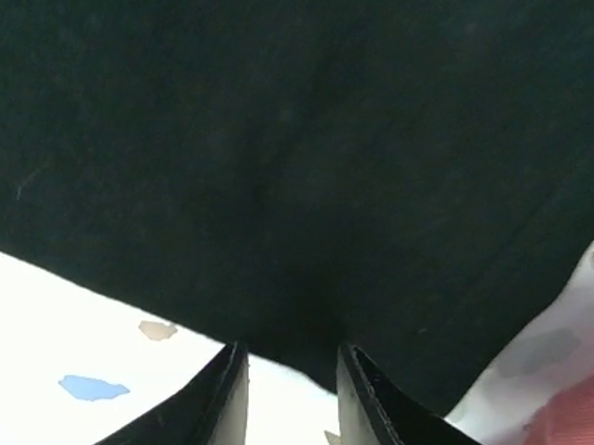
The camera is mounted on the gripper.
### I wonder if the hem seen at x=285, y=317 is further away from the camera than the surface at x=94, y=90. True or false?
true

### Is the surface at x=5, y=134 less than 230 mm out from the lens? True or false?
true

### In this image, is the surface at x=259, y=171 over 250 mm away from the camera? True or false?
false

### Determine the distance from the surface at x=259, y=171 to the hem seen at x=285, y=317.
approximately 41 mm

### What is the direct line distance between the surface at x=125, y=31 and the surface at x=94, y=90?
approximately 14 mm

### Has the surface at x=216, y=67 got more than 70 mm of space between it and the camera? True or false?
true

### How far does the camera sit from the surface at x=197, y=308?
approximately 148 mm

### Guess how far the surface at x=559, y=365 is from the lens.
approximately 164 mm

